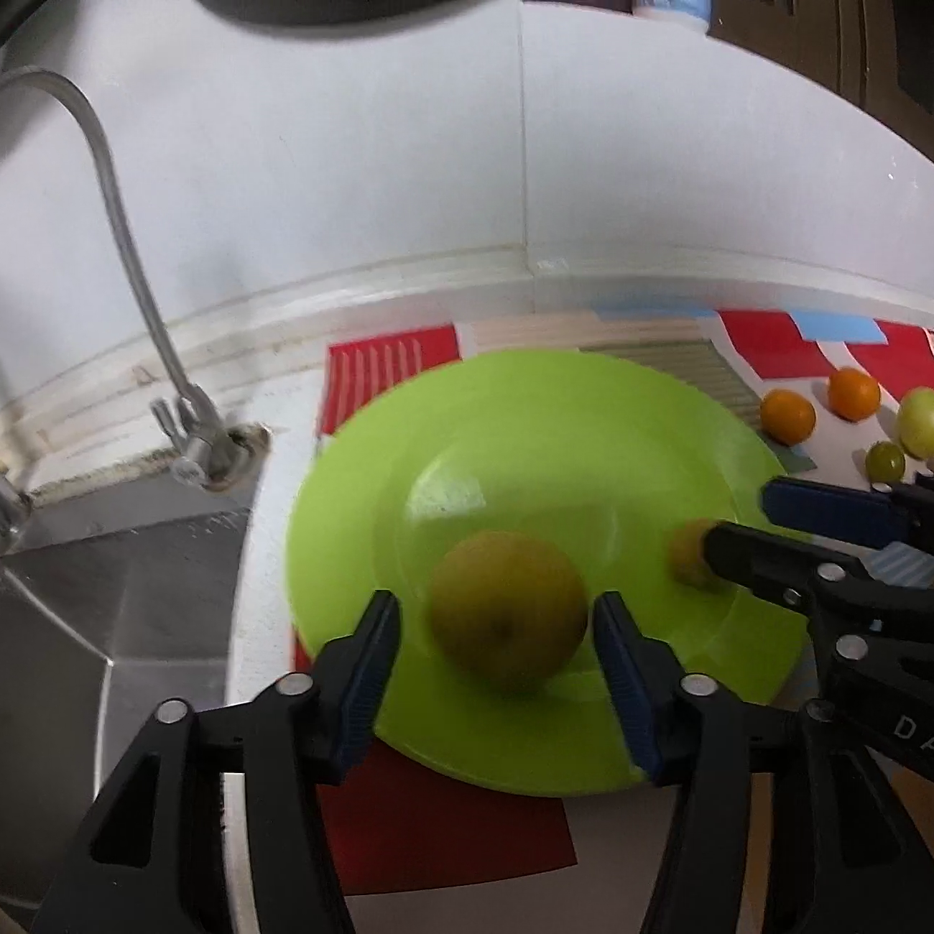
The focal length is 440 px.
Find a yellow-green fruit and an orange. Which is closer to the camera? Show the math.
Yellow-green fruit: at (507, 614), depth ≈ 9.9 cm
Orange: at (787, 413), depth ≈ 20.6 cm
Depths: 9.9 < 20.6
Closer: yellow-green fruit
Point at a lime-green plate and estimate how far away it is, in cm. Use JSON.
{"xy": [587, 452], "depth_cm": 21.1}
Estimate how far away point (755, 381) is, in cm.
26.3
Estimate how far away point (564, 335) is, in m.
0.284
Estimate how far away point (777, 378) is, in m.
0.265
